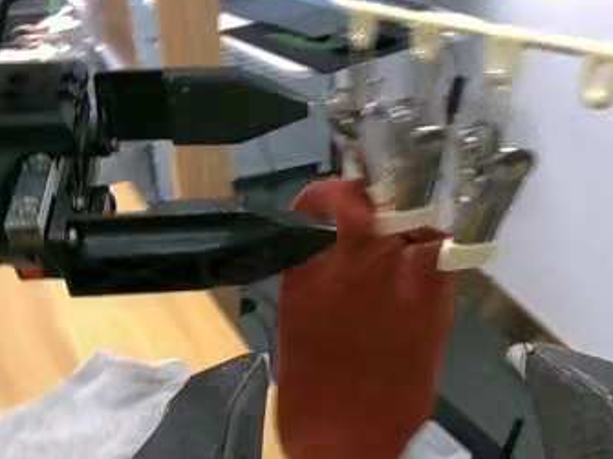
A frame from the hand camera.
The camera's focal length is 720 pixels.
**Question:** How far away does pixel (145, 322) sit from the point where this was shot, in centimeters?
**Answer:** 50.3 cm or so.

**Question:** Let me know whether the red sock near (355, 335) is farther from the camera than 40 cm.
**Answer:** no

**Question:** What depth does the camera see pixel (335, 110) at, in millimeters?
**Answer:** I'd say 273 mm.

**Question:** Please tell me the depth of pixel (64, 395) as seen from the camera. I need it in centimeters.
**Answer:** 43.4 cm or so.

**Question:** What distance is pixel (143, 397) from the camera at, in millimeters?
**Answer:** Maybe 427 mm.

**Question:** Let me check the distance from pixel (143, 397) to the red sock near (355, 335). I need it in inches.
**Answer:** Just about 7.0 in.

